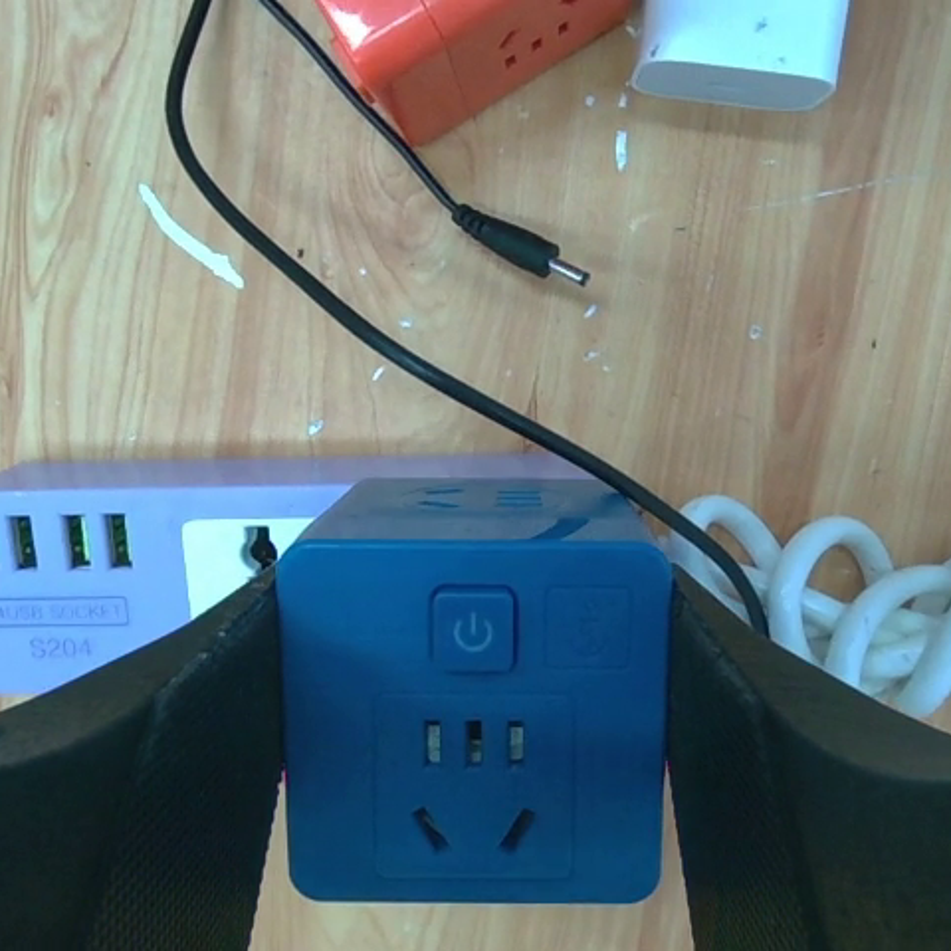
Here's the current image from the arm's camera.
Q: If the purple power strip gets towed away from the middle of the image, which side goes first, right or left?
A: left
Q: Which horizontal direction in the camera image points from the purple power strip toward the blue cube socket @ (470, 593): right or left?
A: right
